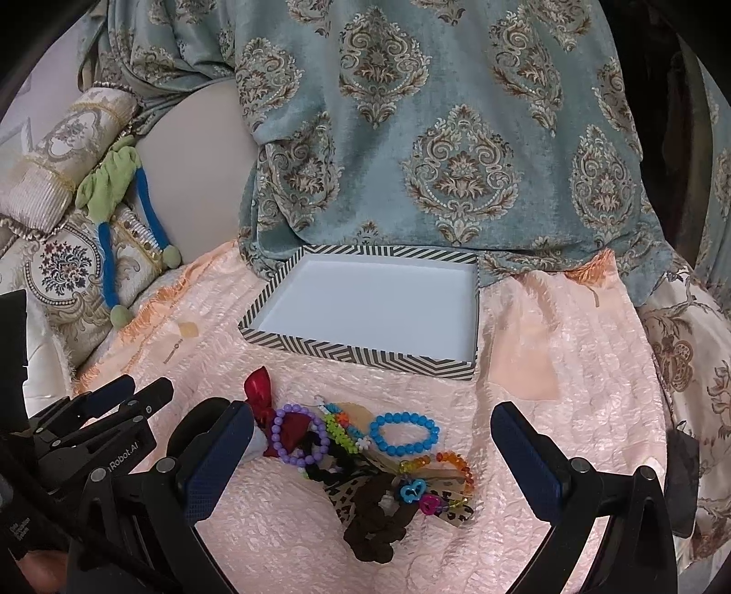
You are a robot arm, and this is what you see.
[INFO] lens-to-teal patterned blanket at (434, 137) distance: 41.7 centimeters
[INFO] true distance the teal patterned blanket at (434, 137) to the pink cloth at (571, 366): 43.5 centimeters
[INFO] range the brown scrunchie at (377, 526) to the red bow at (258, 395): 19.3 centimeters
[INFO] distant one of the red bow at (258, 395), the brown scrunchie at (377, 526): the red bow
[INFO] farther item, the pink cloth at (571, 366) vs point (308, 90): point (308, 90)
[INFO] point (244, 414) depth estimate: 9.6 centimeters
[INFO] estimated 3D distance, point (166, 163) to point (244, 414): 87.6 centimeters
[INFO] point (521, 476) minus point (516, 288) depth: -33.2 centimeters
